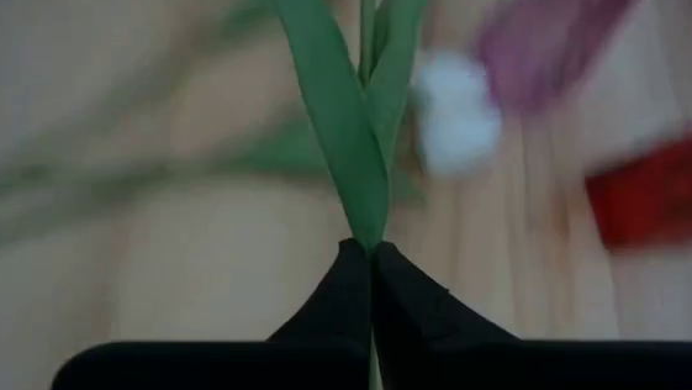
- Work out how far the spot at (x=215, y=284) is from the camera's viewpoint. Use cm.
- About 19.4 centimetres from the camera.
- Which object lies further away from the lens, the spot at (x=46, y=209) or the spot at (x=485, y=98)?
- Looks like the spot at (x=485, y=98).
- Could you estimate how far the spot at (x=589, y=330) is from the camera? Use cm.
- I'd estimate 21.3 centimetres.
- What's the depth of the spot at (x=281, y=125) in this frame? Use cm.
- It's 22.7 centimetres away.
